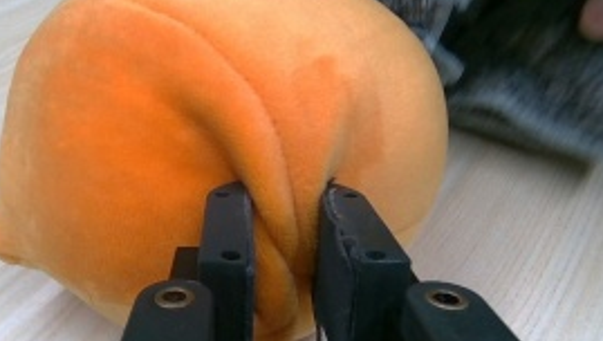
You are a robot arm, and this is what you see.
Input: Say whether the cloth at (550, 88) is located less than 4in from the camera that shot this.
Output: No
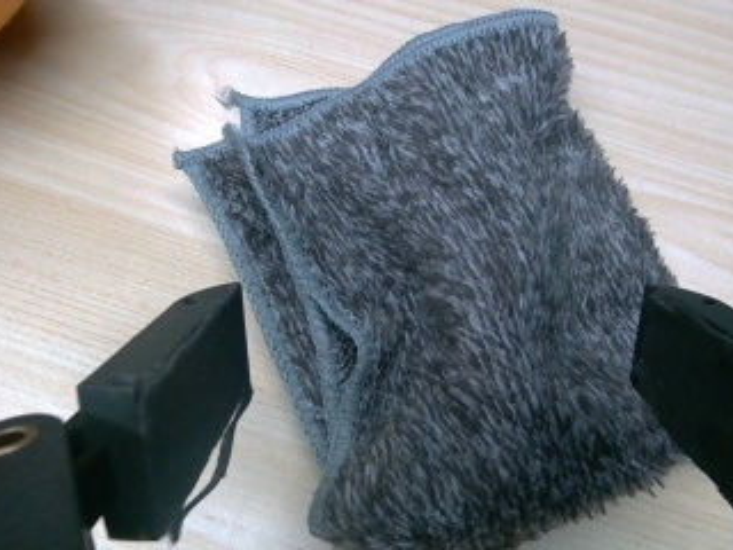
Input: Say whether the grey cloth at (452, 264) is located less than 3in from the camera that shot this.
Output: No
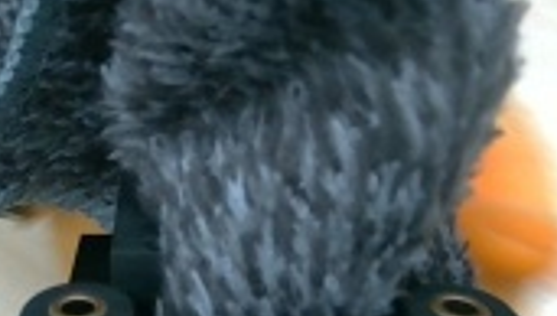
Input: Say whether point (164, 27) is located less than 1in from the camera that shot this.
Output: No
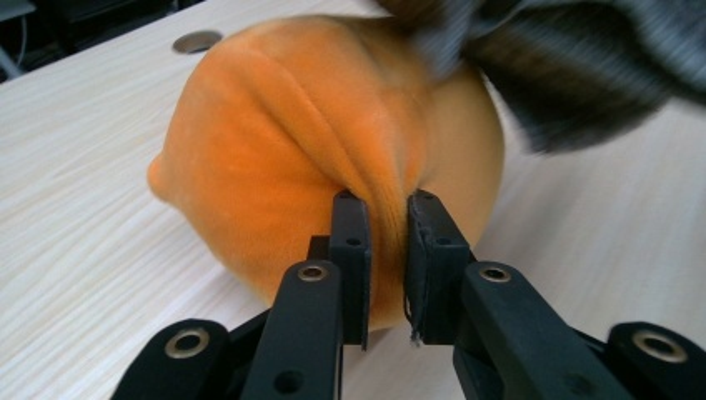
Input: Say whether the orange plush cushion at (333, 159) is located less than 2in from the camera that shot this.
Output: No
